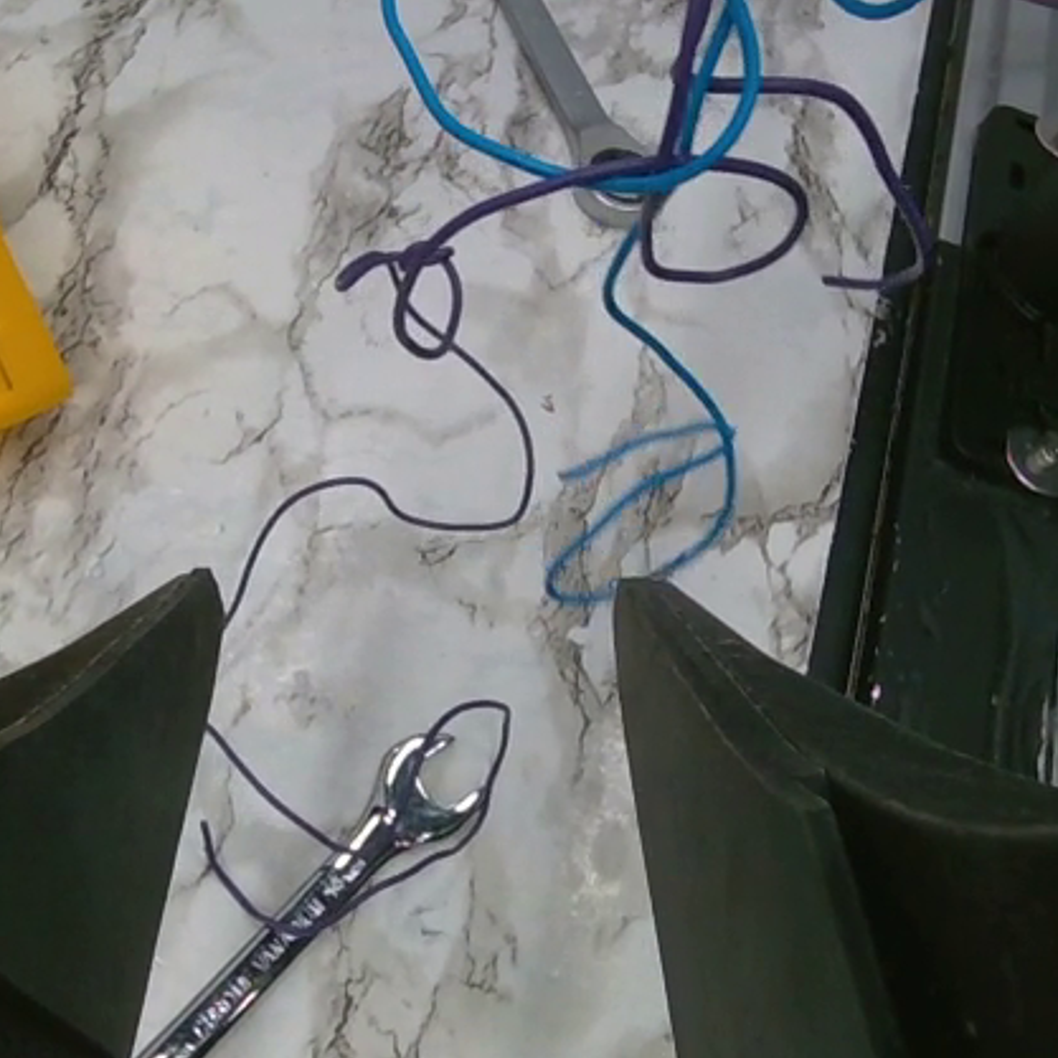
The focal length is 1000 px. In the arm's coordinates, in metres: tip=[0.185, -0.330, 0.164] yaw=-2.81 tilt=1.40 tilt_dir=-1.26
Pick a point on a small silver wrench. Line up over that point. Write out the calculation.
Small silver wrench: at (399, 823)
Where the gripper would land: (372, 810)
Gap right in the picture: about 0.007 m
Gap up in the picture: about -0.004 m
Picture right, in the arm's axes = (cos(yaw), sin(yaw)) = (cos(-2.81), sin(-2.81)) = (-0.946, -0.326)
Picture up, in the arm's axes = (-sin(yaw), cos(yaw)) = (0.326, -0.946)
Move = gap right * picture right + gap up * picture up = 0.007 * (-0.946, -0.326) + (-0.004) * (0.326, -0.946) = (-0.008, 0.002) m
Goal = tip + move = (0.185, -0.330) + (-0.008, 0.002) = (0.177, -0.328) m
Distance to move = sqrt((-0.008)^2 + 0.002^2) = 0.008 m
Lined up already (within 0.02 m)? 0.008 < 0.02, so yes
